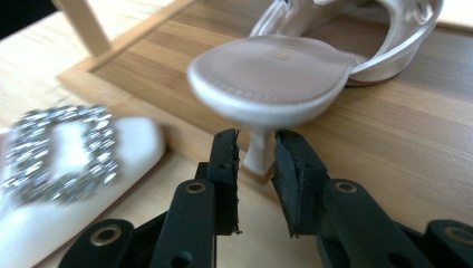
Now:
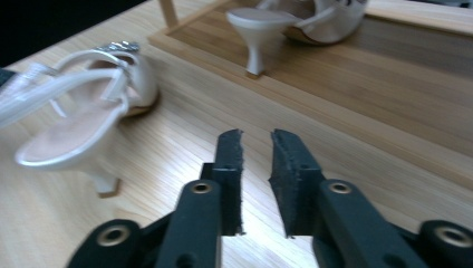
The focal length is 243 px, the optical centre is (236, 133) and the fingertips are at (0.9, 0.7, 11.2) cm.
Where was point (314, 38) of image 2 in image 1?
[364, 80]
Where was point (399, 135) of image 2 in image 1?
out of view
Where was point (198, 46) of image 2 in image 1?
[144, 96]
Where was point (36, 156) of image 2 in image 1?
out of view
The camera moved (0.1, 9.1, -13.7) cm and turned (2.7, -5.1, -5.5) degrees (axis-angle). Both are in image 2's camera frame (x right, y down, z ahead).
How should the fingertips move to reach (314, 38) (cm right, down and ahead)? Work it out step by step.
Match in image 1: (364, 80)
Lens distortion: small
With the camera's turn undone = (364, 80) rotated by (-2.7, 5.1, 5.5) degrees = (396, 103)
Shift in x = 396 - 314 = 82 px
Pixels from centre = 396 - 236 = 160 px
Depth = (focal length * move right - pixels from centre * move ahead) / shift = (243 * 0.1 - 160 * (-13.7)) / 82 = (24.3 - (-2192)) / 82 = 2216.3 / 82 = 27.0 cm
Right of the camera = (x - centre x) * depth / focal length = (314 - 236) * 27.0 / 243 = 8.7 cm
Down from the camera = (y - centre y) * depth / focal length = (38 - 133) * 27.0 / 243 = -10.6 cm
From the fingertips = (right, down, depth) - fingertips = (8.7, -10.6, 27.0) - (0.9, 0.7, 11.2) = (7.8, -11.3, 15.8) cm
Between the fingers? no
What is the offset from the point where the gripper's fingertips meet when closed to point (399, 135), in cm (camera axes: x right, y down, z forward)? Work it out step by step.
Match in image 1: out of view, so can't triangulate
Depth by eye: about 20.0 cm
Right of the camera: about 13.6 cm
Down from the camera: about 0.2 cm
From the fingertips = (right, down, depth) - fingertips = (13.6, 0.2, 20.0) - (0.9, 0.7, 11.2) = (12.7, -0.5, 8.8) cm
Between the fingers? no
